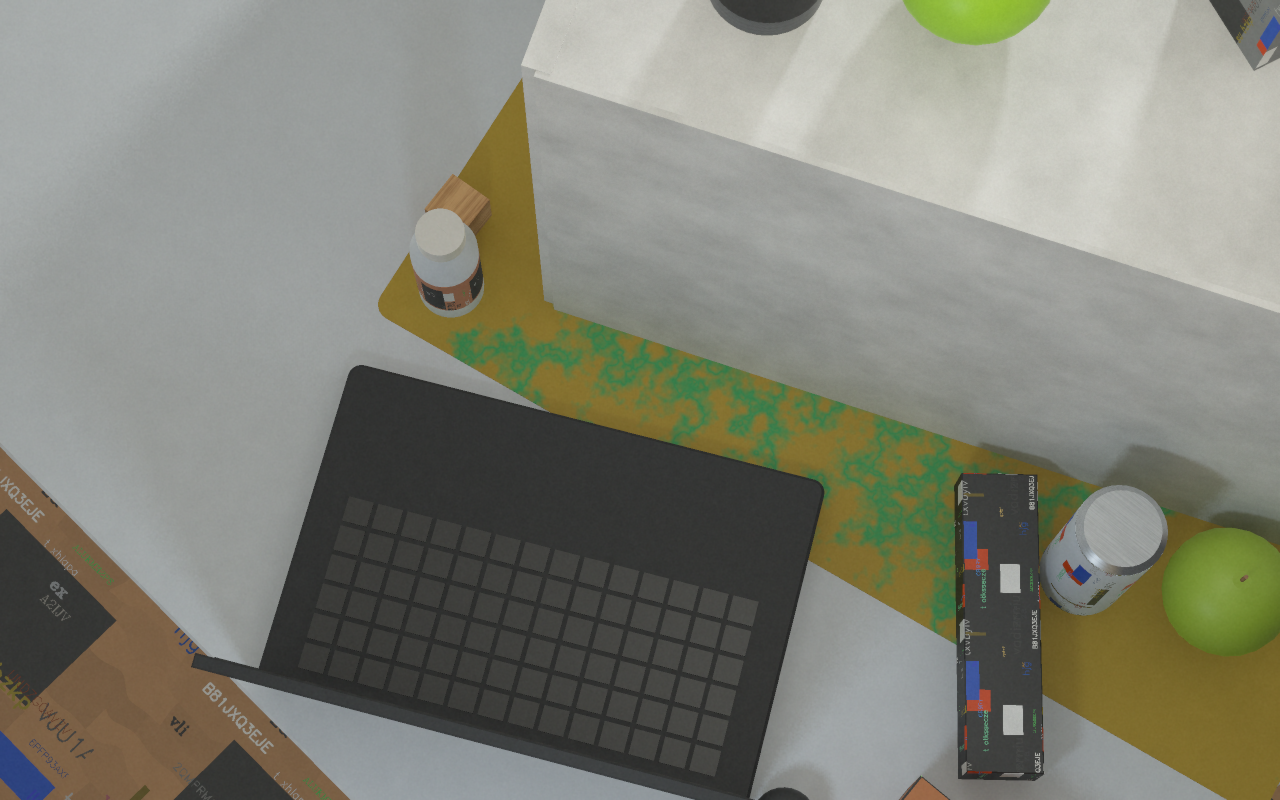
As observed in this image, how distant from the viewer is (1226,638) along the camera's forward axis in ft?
4.73

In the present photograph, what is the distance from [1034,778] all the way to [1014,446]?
0.20m

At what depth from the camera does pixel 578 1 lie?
1.20m

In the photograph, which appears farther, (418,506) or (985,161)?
(418,506)

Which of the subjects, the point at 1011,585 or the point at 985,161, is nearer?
the point at 985,161

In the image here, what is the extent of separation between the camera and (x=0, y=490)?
7.131ft

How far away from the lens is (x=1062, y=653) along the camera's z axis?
4.907 feet

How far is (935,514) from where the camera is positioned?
4.983 feet

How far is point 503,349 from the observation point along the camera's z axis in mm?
1545

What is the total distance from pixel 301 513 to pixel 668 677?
0.25 metres

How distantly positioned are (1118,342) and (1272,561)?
0.824ft

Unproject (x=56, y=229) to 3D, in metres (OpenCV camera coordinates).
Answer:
(-0.378, -0.111, 1.565)

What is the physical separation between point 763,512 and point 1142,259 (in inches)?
15.84

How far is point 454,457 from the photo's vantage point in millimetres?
1514

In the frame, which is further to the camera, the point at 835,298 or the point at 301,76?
the point at 301,76

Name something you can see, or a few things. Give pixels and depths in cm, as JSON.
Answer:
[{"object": "can", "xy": [1103, 550], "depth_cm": 137.6}, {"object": "box", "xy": [998, 627], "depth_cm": 146.4}]

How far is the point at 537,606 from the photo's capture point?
1.49 m

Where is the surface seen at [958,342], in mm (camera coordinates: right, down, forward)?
(179, -32, 1354)
